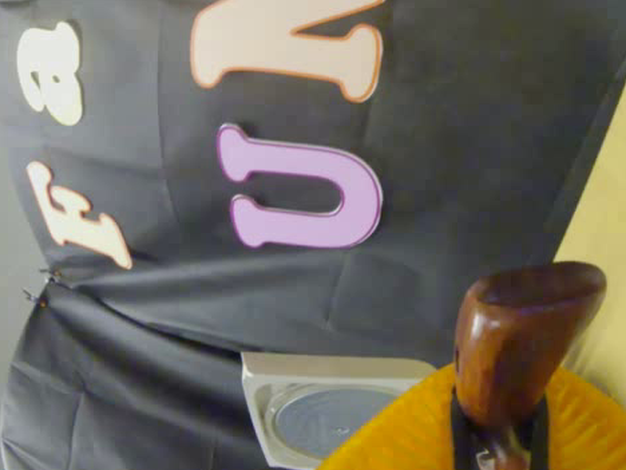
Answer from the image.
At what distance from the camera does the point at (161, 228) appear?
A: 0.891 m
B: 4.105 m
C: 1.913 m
A
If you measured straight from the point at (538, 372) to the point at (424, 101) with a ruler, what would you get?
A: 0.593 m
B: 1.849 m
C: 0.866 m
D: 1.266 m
A
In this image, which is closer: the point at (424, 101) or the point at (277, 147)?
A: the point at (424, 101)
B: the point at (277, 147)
A
